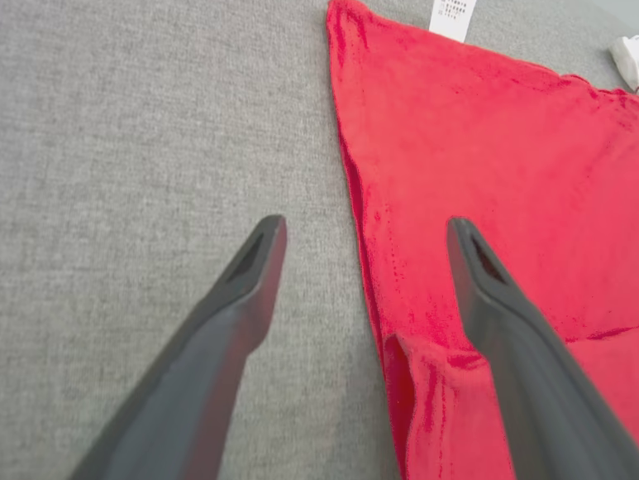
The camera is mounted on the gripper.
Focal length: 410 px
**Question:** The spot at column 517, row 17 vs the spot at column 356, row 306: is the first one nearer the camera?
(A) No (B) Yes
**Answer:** (A)

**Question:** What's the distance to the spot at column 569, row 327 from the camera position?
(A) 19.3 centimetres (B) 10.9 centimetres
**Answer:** (A)

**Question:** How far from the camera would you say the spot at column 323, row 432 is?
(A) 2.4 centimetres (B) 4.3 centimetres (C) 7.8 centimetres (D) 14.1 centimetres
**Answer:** (D)

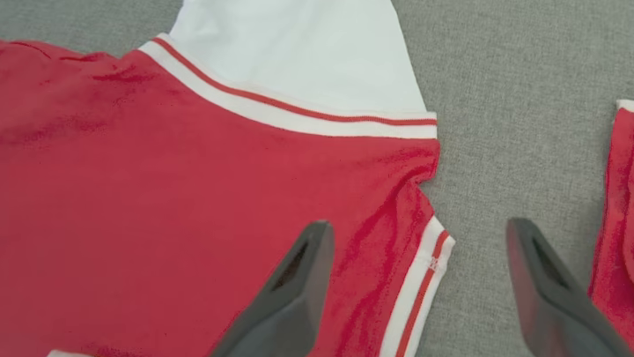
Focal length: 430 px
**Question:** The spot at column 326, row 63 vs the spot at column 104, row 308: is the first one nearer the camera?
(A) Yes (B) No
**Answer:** (B)

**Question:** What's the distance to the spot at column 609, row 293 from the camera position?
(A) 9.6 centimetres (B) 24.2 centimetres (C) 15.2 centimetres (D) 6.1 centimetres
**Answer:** (C)

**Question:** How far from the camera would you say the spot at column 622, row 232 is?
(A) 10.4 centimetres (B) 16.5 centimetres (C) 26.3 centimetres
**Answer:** (B)

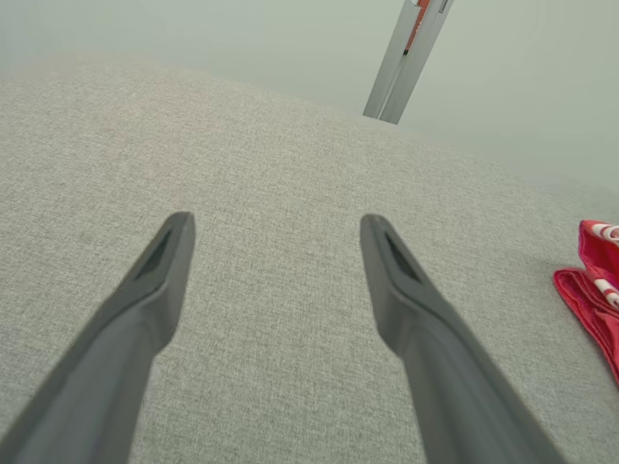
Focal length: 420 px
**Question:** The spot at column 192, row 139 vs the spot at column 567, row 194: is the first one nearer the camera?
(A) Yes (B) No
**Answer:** (A)

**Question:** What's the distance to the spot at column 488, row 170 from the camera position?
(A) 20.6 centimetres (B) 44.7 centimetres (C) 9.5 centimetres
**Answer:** (B)

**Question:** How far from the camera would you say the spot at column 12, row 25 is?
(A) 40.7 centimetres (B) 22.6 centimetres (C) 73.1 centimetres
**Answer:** (C)

